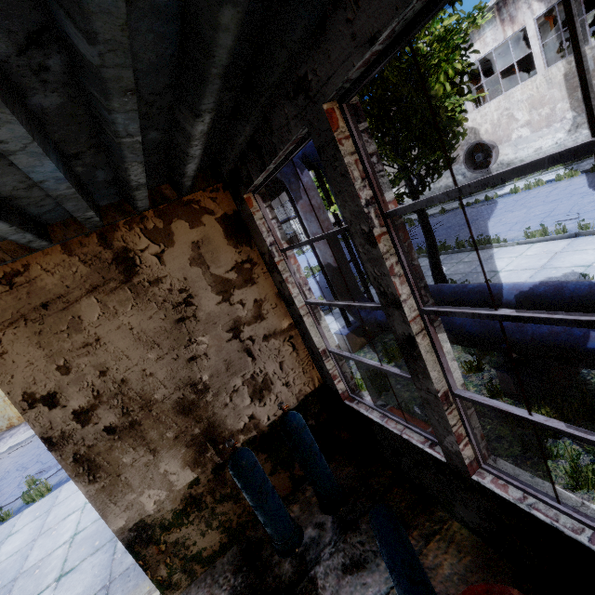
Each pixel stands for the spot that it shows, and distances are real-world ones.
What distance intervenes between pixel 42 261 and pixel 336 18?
3563mm

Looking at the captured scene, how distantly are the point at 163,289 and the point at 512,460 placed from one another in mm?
4815

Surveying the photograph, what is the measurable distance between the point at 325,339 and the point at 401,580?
253 cm

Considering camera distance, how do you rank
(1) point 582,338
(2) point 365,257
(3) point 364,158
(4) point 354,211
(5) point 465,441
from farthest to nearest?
1. (1) point 582,338
2. (5) point 465,441
3. (2) point 365,257
4. (4) point 354,211
5. (3) point 364,158

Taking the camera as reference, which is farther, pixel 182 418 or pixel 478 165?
pixel 478 165

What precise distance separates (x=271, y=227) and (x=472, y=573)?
13.6ft

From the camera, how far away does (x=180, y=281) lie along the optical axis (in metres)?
3.81

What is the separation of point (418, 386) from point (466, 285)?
392cm

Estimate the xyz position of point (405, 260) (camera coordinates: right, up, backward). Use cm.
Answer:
(79, 27, -217)

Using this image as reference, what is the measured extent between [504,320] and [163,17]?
2324 mm

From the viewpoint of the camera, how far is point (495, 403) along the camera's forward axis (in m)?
2.13

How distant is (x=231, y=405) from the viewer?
411 centimetres

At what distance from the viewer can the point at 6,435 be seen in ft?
55.1

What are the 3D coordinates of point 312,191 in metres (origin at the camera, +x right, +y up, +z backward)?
(0.34, 2.33, -6.57)

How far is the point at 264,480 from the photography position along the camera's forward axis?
11.8ft

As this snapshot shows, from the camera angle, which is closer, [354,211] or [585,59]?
[354,211]

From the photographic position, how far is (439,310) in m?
2.10

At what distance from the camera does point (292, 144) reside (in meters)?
2.49

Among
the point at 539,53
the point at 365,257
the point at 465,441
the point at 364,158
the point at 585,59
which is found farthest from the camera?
the point at 539,53

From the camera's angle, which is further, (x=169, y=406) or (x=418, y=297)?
(x=169, y=406)

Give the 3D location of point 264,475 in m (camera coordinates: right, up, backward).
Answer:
(-0.40, -2.18, -3.65)

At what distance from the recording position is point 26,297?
317 cm

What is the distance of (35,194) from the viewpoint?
7.77ft
